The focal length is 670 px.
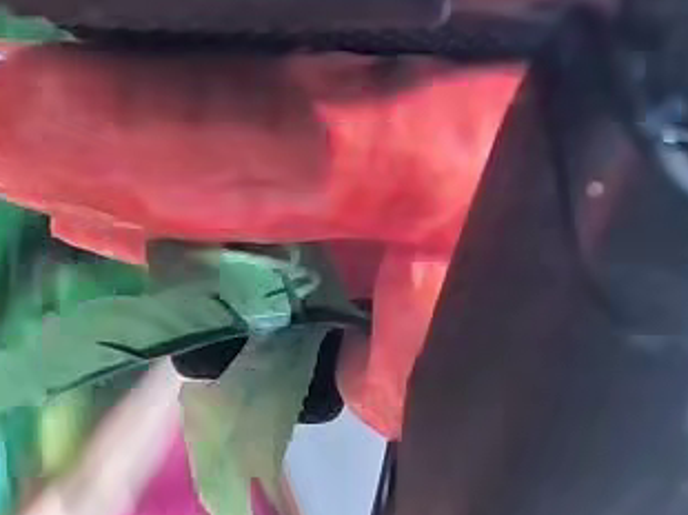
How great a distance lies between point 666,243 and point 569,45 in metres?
0.018

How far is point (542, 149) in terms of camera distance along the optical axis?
5.8 cm

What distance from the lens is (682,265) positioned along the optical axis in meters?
0.053

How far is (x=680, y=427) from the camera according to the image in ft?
0.196

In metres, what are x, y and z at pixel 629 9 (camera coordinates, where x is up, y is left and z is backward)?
(0.020, -0.023, -0.053)

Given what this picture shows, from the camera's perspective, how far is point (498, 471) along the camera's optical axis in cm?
6.7

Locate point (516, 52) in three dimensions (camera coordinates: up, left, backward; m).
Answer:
(0.022, -0.019, -0.072)

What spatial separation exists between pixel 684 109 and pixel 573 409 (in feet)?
0.091

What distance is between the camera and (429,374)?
0.073 metres

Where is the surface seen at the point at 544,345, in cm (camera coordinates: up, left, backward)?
(-0.8, -1.8, -6.0)

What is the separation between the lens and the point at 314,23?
0.064 m

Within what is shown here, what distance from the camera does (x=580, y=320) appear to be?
5.8 cm

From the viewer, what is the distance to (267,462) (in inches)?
4.40

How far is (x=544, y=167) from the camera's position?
2.30 inches
